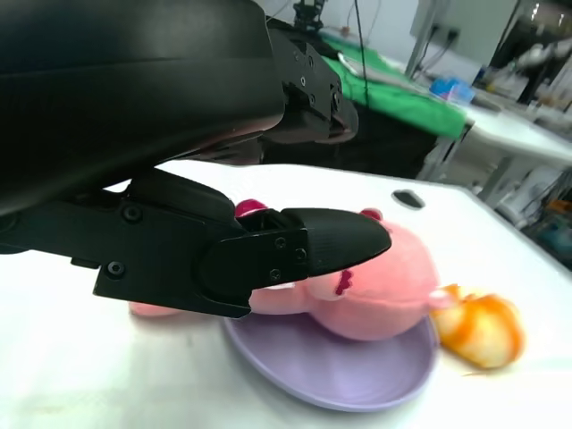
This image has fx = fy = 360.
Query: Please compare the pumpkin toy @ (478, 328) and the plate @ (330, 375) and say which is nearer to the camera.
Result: plate
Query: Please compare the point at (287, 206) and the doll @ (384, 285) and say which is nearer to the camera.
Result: doll @ (384, 285)
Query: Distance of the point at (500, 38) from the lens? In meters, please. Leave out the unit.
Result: 1.148
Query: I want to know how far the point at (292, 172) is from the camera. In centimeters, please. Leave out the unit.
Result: 60.3
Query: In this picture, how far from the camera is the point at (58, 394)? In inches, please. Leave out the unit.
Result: 8.9
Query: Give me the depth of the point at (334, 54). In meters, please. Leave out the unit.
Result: 1.100
